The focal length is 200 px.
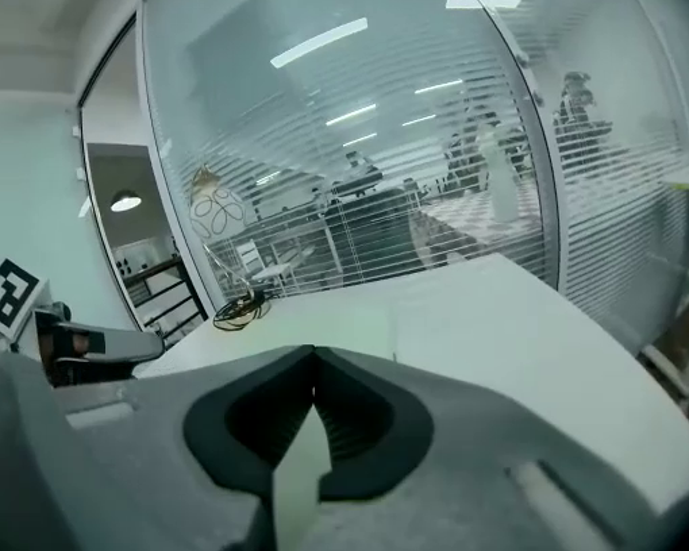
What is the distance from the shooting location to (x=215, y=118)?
390mm

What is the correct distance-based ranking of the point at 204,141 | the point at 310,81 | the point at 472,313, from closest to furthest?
the point at 472,313 → the point at 310,81 → the point at 204,141

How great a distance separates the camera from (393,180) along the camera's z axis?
16.22 inches

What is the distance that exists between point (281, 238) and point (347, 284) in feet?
0.685

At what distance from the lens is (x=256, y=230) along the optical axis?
1.659ft

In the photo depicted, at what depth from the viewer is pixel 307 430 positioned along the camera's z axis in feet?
0.657

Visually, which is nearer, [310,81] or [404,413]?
[404,413]

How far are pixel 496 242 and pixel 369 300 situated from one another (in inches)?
13.01

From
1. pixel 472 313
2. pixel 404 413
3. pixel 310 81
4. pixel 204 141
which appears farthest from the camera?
pixel 204 141

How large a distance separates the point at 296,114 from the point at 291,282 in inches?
17.03

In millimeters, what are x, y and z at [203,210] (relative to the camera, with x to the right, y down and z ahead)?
(-280, -126, 335)

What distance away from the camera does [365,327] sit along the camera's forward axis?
34.8 cm

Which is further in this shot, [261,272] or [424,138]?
[261,272]

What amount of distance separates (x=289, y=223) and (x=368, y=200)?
0.201 metres

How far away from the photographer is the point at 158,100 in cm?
36.7

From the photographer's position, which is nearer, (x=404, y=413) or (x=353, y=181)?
(x=404, y=413)

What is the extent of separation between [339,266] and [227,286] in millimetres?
385

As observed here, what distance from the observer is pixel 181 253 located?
55.3cm

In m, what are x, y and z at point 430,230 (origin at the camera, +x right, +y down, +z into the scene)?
(0.196, -0.099, 0.443)

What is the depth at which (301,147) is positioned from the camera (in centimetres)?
40.7

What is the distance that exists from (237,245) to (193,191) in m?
0.207

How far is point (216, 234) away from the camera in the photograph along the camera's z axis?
1.185 feet

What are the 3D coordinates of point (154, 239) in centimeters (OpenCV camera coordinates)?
(-413.0, -67.0, 332.2)
